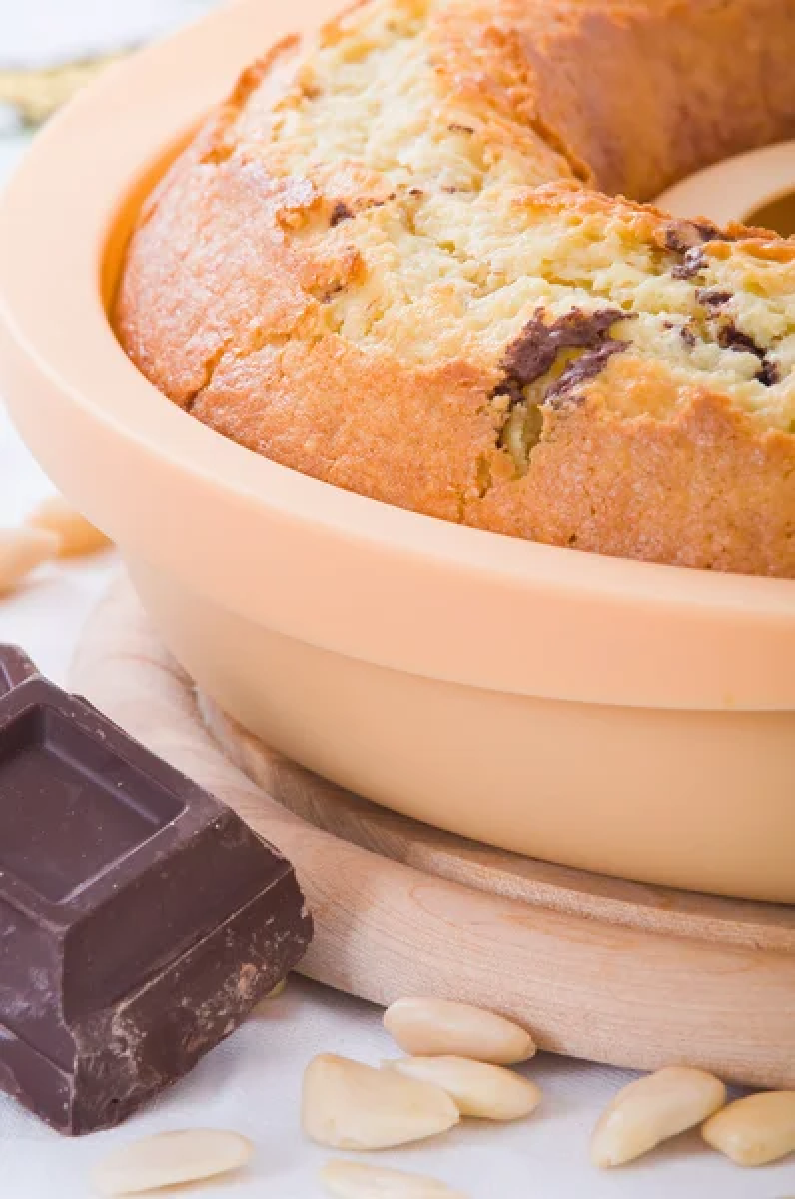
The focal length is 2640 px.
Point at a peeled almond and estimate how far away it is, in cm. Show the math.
Pixel: (170, 1162)
Edge pixels: (92, 1178), (250, 1144)
Span in the image = √((250 - 92)² + (1178 - 1144)²) = 162 px
True span ≈ 2.1 cm
Depth = focal length × true span / span in the image = 2640 × 2.1 / 162 = 34.2 cm
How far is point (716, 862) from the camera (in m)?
0.364
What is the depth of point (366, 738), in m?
0.377
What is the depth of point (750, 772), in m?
0.349
